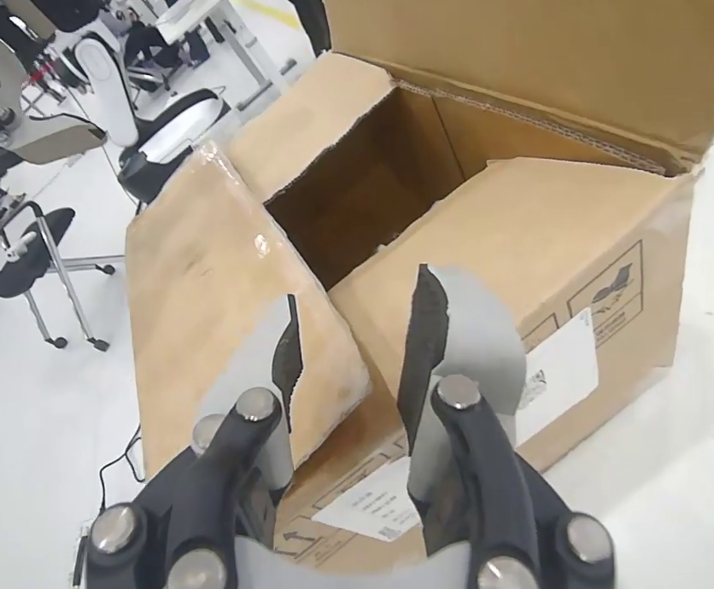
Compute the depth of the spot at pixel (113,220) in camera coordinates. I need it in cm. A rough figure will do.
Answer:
It's about 261 centimetres away.
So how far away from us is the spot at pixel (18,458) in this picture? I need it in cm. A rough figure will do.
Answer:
The camera is 176 centimetres from the spot at pixel (18,458).
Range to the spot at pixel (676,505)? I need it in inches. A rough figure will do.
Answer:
Close to 8 inches.
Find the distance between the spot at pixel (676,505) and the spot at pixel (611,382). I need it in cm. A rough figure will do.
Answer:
7 centimetres or so.
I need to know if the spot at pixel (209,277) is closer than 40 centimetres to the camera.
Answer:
yes
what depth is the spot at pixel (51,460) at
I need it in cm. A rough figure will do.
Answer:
It's roughly 162 centimetres from the lens.
